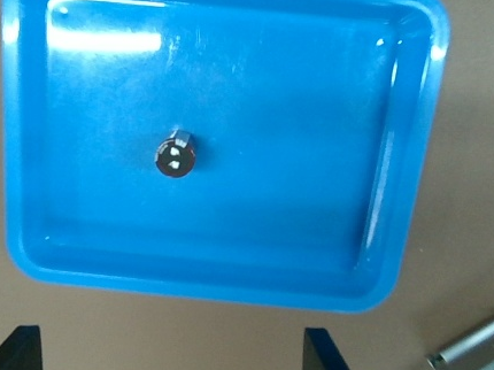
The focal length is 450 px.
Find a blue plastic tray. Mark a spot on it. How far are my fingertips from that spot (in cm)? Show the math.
Where the fingertips would meet: pixel (172, 352), depth: about 16.4 cm
Blue plastic tray: pixel (300, 78), depth: about 36.6 cm
Forward = object depth - fingertip depth = 36.6 - 16.4 = 20.2 cm
Right of the fingertips: about 9.3 cm
Down from the fingertips: about -14.9 cm
Distance = sqrt(forward^2 + right^2 + down^2) = sqrt(20.2^2 + 9.3^2 + (-14.9)^2) = 26.8 cm
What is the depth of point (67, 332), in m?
0.429
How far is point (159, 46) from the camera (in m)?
0.362
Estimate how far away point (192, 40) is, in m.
0.360
